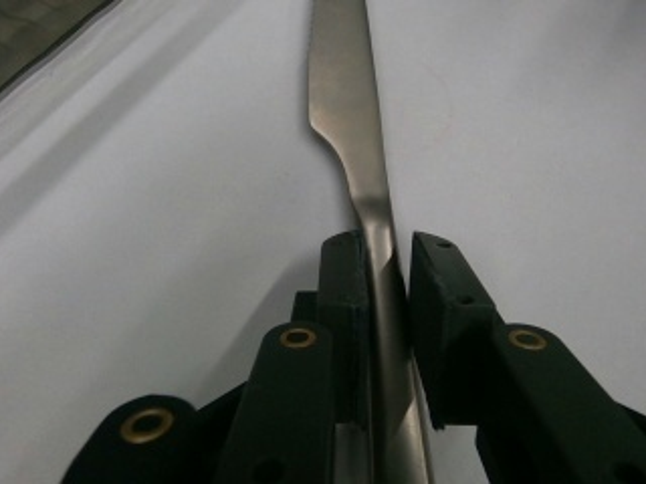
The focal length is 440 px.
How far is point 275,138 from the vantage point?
0.419 ft

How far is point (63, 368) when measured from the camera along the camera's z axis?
0.104 metres

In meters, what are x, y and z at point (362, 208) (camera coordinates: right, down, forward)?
(0.009, -0.008, 0.102)

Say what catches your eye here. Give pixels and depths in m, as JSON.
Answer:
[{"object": "silver table knife", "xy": [350, 111], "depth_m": 0.114}]

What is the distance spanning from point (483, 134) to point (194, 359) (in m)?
0.103

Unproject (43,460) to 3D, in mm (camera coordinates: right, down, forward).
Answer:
(-60, 47, 97)

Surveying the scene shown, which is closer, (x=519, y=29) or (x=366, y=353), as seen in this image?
(x=366, y=353)

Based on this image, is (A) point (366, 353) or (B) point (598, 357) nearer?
(A) point (366, 353)

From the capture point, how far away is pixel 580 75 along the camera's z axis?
14.1 centimetres

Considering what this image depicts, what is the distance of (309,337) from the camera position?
6.7 cm

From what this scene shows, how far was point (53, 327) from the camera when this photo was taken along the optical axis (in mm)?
107

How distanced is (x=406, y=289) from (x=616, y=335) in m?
0.061

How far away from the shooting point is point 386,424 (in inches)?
3.25

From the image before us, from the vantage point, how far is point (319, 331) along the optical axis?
6.9 centimetres

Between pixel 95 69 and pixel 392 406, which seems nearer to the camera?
pixel 392 406

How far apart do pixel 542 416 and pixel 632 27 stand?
0.537 feet

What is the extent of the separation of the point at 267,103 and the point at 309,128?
0.055 feet

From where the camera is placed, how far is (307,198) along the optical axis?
121 millimetres
